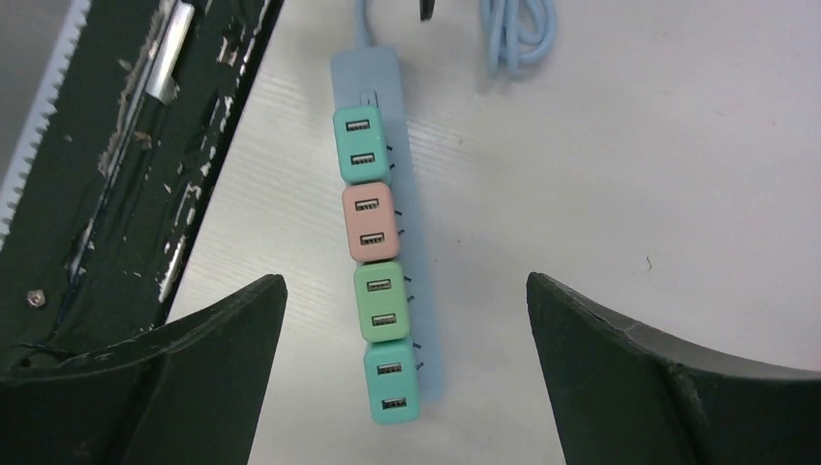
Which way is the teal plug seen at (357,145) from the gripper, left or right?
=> left
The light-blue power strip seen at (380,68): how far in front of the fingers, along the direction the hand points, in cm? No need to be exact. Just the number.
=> 17
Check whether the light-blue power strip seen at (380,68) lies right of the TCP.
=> no
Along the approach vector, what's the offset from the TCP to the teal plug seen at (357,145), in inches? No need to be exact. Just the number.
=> 4
